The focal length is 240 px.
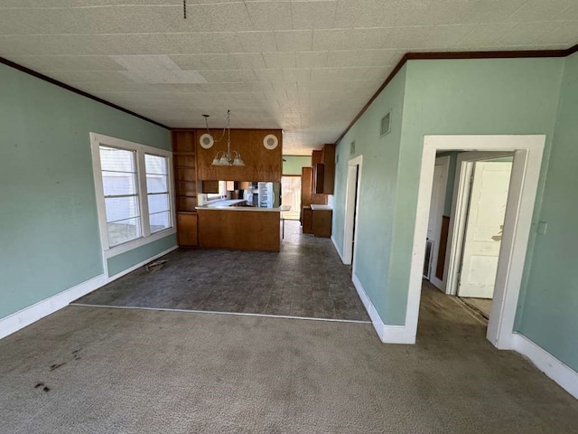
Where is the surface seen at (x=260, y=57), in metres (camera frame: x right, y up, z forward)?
(-0.26, 1.46, 2.21)

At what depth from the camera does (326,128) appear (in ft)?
16.4

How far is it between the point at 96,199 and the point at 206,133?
8.69 ft

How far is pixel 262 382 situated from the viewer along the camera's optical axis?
191cm

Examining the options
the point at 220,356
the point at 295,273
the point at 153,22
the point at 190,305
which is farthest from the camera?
the point at 295,273

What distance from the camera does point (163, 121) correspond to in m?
4.72

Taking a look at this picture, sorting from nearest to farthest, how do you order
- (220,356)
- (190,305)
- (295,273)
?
(220,356), (190,305), (295,273)

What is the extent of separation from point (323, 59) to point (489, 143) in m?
1.64

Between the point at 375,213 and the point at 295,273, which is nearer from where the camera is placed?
the point at 375,213

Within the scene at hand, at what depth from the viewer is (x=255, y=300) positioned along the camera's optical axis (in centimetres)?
321

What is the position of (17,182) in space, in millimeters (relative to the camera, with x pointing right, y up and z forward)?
(-2819, 361, 2496)

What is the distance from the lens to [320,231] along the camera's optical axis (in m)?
7.09

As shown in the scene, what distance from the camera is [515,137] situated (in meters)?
2.05

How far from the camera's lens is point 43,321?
8.74 feet

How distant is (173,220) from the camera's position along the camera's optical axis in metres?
5.57

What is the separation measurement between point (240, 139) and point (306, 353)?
4.49 m

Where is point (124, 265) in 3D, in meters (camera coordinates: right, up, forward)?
(-2.75, -0.81, 4.01)

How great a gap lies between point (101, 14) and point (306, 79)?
70.1 inches

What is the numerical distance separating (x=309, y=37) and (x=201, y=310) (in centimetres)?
302

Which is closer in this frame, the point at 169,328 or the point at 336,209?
the point at 169,328

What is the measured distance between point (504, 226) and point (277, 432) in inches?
102

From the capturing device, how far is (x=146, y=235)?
4570mm
